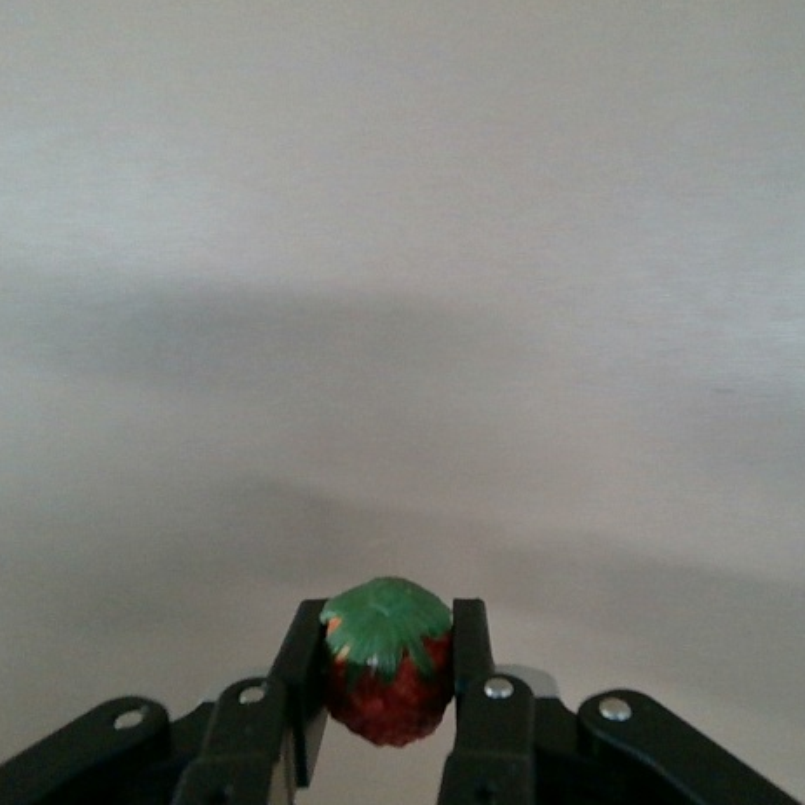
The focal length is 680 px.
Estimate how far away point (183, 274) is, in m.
0.233
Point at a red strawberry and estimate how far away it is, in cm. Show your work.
Pixel: (387, 671)
Endpoints: (384, 577), (389, 744)
Apparent span = sqrt((389 - 384)^2 + (744 - 577)^2) = 167 px
Real span ≈ 3.4 cm
Depth = focal length * real span / apparent span = 680 * 3.4 / 167 = 13.8 cm
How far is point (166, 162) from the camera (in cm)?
23.0
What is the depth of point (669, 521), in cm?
22.1
